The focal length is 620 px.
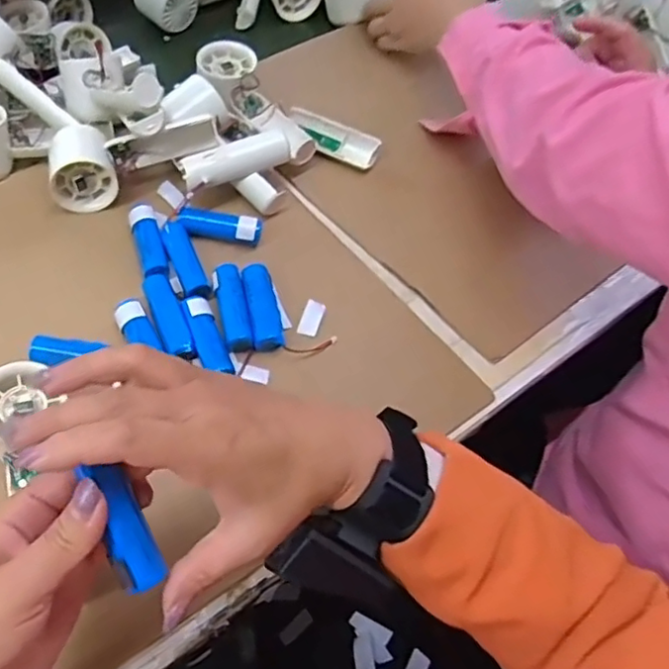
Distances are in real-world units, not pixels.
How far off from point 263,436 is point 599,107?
12.85 inches

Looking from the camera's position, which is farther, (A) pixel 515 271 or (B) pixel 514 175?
(A) pixel 515 271

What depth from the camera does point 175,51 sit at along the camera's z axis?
2.373 feet

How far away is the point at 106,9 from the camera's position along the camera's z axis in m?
0.722

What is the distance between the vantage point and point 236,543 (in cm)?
28.3

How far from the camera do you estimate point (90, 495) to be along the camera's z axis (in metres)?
0.250

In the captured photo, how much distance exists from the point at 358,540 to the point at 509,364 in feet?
0.773

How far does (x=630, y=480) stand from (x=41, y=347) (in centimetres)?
45.6

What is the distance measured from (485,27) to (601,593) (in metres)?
0.474

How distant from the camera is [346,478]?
0.307 metres

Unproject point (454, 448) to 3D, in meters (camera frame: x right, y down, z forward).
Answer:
(0.062, 0.065, 0.366)

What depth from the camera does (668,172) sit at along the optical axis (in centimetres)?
40.5

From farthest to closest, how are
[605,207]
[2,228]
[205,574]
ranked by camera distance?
[2,228], [605,207], [205,574]

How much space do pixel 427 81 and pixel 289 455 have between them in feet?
1.699

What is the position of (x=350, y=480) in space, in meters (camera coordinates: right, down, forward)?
(0.005, 0.072, 0.308)

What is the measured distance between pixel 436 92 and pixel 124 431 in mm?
546

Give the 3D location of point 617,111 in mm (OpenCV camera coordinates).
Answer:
(171, -141, 441)

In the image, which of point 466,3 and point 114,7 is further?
point 114,7

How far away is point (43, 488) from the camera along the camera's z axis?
0.878 ft

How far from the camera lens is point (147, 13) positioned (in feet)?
2.292

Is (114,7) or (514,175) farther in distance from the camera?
(114,7)

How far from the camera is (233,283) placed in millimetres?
491

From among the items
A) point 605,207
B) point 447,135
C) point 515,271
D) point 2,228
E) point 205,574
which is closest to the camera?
point 205,574
